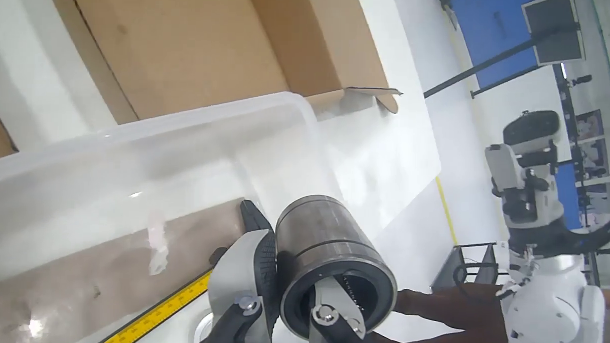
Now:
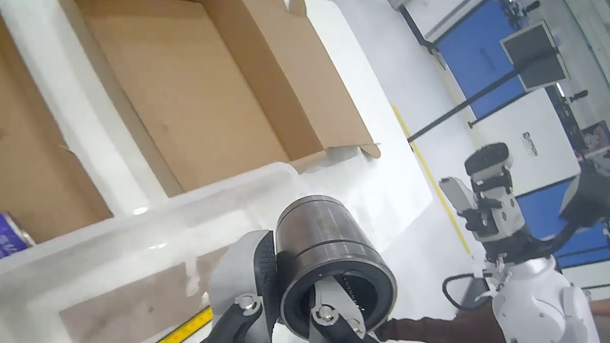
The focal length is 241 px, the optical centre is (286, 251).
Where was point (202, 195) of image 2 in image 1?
[167, 128]
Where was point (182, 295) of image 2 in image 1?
[143, 273]
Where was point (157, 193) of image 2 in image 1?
[105, 125]
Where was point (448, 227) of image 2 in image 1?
[435, 201]
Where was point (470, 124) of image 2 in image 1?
[472, 94]
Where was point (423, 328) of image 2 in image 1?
[404, 300]
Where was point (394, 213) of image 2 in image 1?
[402, 182]
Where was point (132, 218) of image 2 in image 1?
[38, 159]
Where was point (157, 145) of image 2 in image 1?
[108, 54]
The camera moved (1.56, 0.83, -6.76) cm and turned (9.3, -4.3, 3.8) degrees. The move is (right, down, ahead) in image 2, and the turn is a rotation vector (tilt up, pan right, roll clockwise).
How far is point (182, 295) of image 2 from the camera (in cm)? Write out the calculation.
Same point in image 1: (143, 273)
Lens distortion: small
With the camera's turn undone = (143, 273) rotated by (-9.3, 4.3, -3.8) degrees = (166, 321)
Disparity in y = 321 - 295 = 26 px
Pixels from centre = 321 - 251 = 70 px
Depth = (focal length × move down - pixels from centre × move ahead) / disparity = (241 × 0.83 - 70 × (-6.76)) / 26 = (200.03 - (-473.2)) / 26 = 673.23 / 26 = 25.9 cm
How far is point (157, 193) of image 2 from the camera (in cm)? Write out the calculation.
Same point in image 1: (105, 125)
Lens distortion: too large to triangulate
Depth ≈ 26.8 cm
